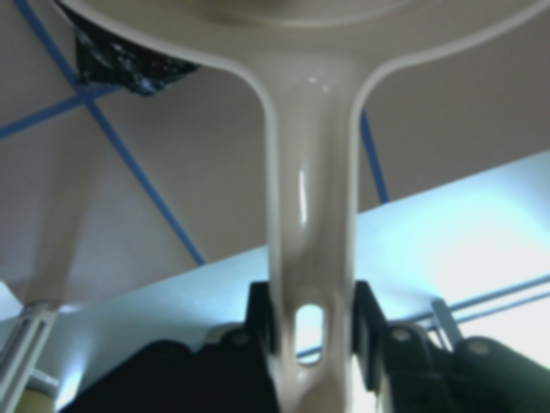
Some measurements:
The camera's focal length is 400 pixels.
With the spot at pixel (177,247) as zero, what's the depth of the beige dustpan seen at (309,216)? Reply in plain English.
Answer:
Just about -33.7 cm.
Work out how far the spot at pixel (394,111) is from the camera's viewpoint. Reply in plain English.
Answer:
40.2 cm or so.
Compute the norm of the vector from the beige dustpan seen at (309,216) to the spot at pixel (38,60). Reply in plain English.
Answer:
The distance is about 32.9 cm.
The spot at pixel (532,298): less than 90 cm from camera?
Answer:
no
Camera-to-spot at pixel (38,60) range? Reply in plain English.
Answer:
I'd estimate 34.8 cm.
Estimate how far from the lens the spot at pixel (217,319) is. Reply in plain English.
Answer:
Roughly 174.3 cm from the viewpoint.
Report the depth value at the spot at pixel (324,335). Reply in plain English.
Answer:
It's roughly 14.7 cm from the lens.
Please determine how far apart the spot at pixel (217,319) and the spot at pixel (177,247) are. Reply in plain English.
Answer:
I'd say 134.9 cm.
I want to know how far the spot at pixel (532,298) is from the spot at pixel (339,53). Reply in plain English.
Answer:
Around 204.9 cm.
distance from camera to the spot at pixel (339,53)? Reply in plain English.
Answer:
Close to 14.2 cm.
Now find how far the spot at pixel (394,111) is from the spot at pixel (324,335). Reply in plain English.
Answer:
Somewhere around 30.8 cm.
